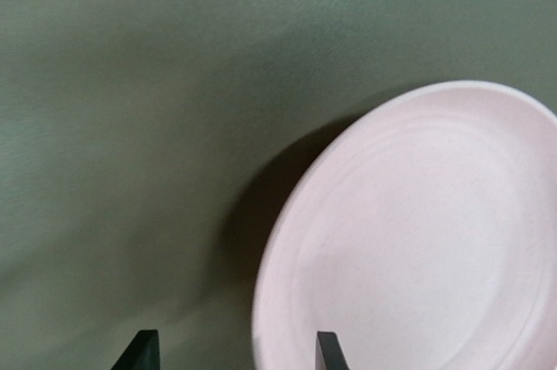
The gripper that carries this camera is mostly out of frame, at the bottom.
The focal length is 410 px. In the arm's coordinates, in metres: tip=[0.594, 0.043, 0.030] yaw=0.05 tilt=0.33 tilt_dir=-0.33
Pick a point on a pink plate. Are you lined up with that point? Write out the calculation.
Pink plate: at (430, 259)
Spot straight below the gripper: (217, 324)
Gap right in the image ≈ 0.117 m
Gap up in the image ≈ 0.020 m
Image right, in the arm's axes = (cos(yaw), sin(yaw)) = (cos(0.05), sin(0.05)) = (0.999, 0.050)
Image up, in the arm's axes = (-sin(yaw), cos(yaw)) = (-0.050, 0.999)
Move = gap right × image right + gap up × image up = 0.117 × (0.999, 0.050) + 0.020 × (-0.050, 0.999) = (0.116, 0.026) m
Goal = tip + move = (0.594, 0.043) + (0.116, 0.026) = (0.710, 0.069) m
Length of the move = √(0.116² + 0.026²) = 0.119 m
Lined up (within 0.02 m)? 0.119 ≥ 0.02, so no
